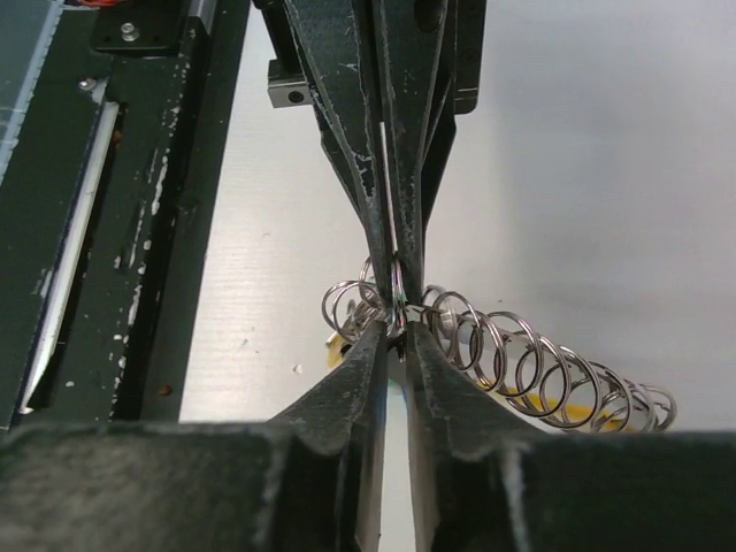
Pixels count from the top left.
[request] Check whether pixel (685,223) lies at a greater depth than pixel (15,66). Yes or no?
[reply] no
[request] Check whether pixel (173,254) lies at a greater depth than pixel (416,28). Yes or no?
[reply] yes
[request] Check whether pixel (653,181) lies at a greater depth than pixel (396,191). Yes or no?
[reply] yes
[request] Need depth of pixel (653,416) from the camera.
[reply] ~27.7 cm
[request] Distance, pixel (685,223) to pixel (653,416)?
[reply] ~13.4 cm
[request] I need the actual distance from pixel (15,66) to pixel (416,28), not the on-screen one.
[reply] ~42.4 cm
